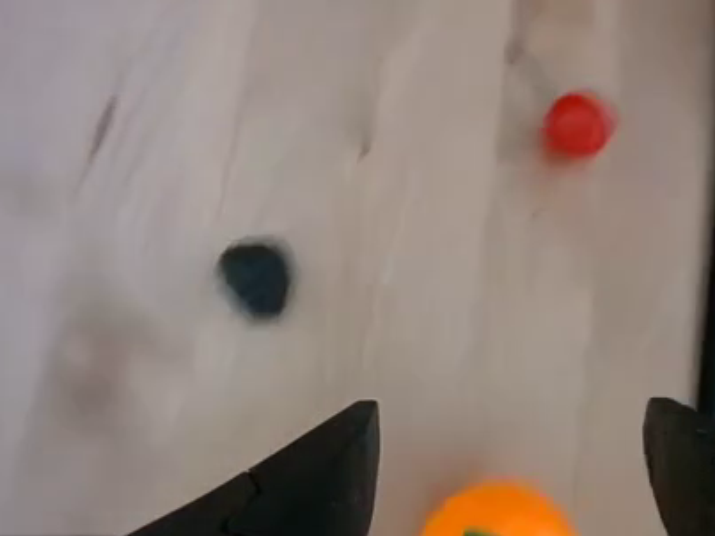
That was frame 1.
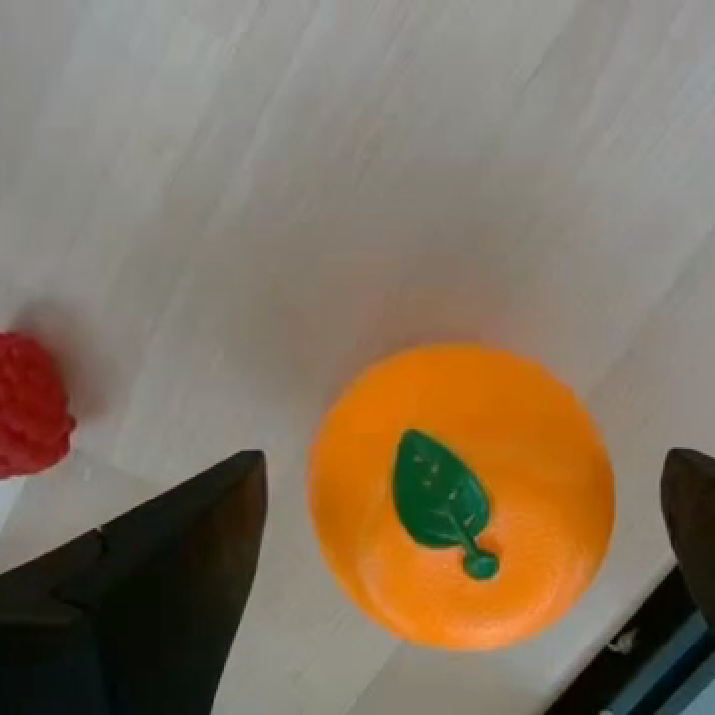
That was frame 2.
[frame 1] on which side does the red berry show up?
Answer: right
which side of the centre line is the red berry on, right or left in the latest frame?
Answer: left
